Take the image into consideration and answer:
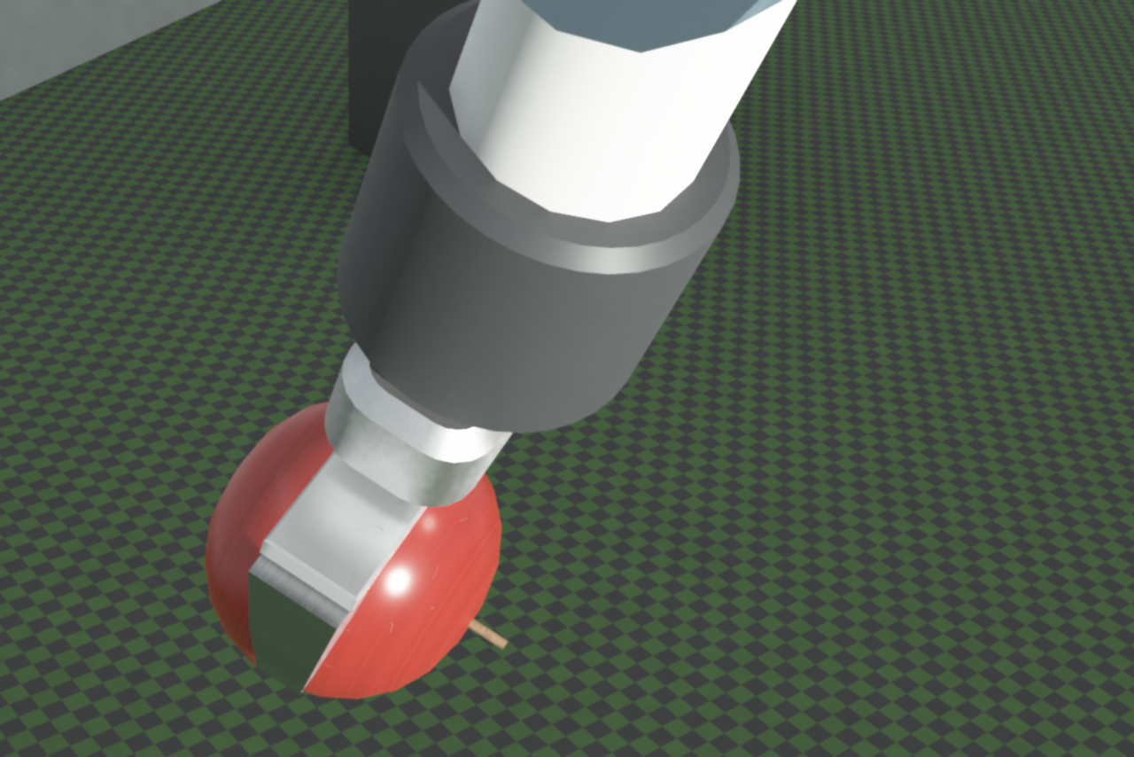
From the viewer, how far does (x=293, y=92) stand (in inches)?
145.47

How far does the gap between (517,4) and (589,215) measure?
0.129ft

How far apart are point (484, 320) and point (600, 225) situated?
1.07 inches

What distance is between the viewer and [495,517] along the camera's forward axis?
42.4 cm

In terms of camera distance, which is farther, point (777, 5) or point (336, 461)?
point (336, 461)

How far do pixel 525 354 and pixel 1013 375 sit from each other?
102.58 inches

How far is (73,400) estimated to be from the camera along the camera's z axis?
256.8cm

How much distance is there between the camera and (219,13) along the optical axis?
13.476 feet

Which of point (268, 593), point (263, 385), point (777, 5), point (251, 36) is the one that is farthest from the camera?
point (251, 36)

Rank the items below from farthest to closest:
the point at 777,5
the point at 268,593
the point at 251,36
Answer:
the point at 251,36 > the point at 268,593 > the point at 777,5

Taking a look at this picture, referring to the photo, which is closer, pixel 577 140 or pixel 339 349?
pixel 577 140

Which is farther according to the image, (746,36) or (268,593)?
(268,593)

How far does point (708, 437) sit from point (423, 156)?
231.5 centimetres

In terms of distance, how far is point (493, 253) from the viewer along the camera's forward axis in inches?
11.07

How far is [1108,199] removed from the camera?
136.03 inches

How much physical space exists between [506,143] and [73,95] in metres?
3.53

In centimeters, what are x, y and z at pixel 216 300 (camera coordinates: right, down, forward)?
(-57.7, -12.8, 286.3)

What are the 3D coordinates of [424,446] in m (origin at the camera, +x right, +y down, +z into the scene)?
(-0.026, 0.013, 0.323)

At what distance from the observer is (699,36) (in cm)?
22.1

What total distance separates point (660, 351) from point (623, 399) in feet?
0.56

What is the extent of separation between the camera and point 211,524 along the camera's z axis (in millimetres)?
419

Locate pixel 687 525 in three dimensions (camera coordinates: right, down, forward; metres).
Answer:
(0.164, 0.201, 2.380)

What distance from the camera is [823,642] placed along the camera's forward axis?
7.135 ft
